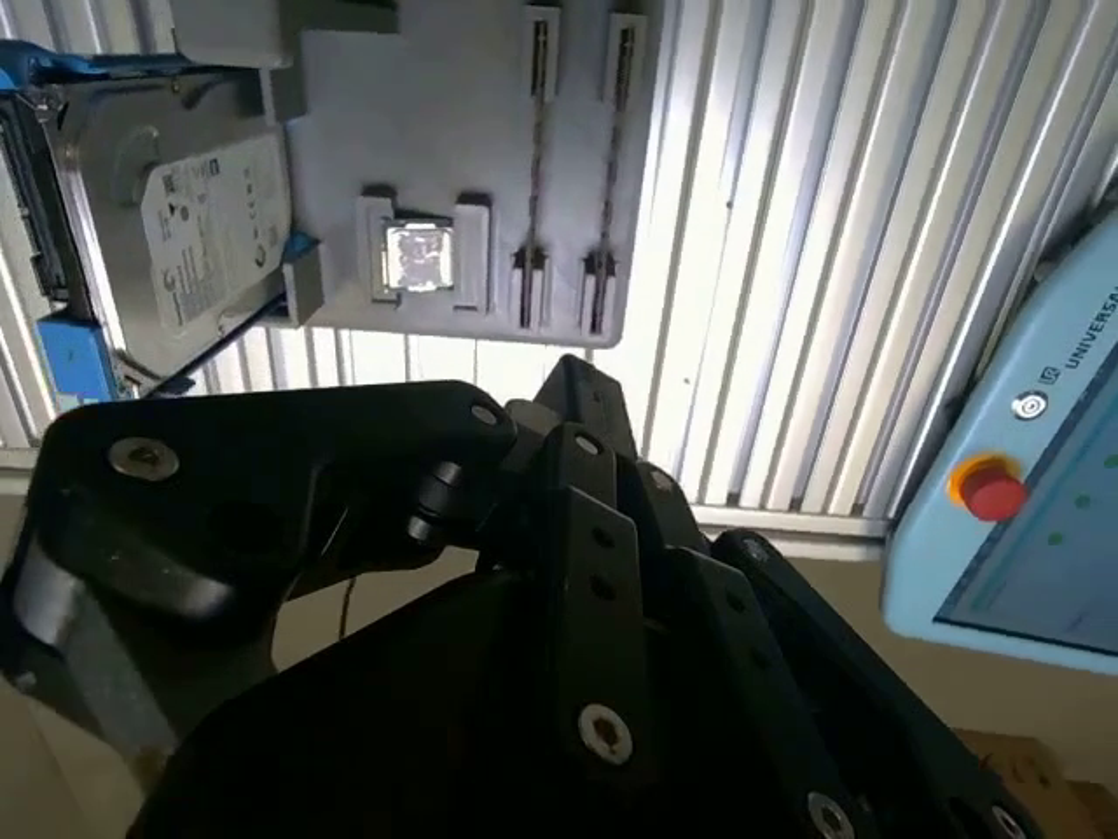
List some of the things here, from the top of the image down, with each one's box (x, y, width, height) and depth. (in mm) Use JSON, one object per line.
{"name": "silver hard drive", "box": [38, 72, 254, 323], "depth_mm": 243}
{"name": "silver CPU chip", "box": [384, 222, 70, 70], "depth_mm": 344}

